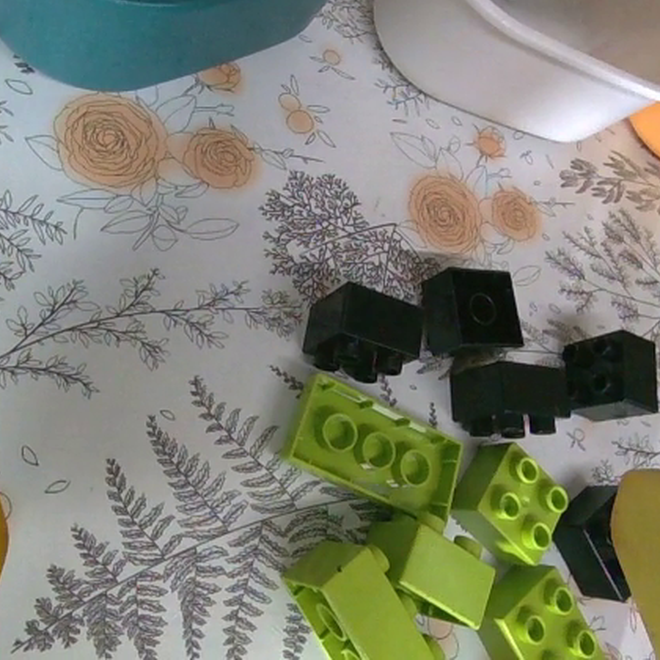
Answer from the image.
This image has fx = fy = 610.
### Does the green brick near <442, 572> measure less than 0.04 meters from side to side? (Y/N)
Y

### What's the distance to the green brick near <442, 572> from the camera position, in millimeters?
188

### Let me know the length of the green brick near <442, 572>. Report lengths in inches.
1.4

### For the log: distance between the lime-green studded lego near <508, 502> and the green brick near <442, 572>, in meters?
0.045

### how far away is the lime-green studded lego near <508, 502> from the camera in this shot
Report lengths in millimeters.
219

